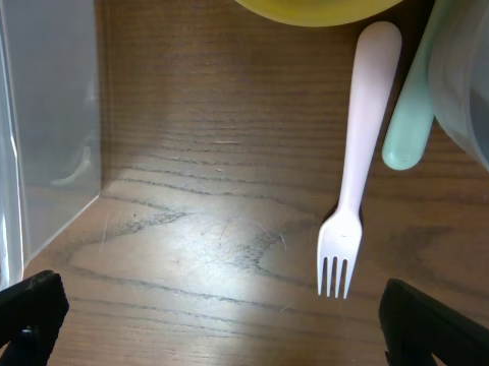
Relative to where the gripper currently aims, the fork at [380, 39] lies 8 centimeters to the right and 7 centimeters up.
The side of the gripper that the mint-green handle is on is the right.
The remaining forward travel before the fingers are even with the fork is 11 centimeters.
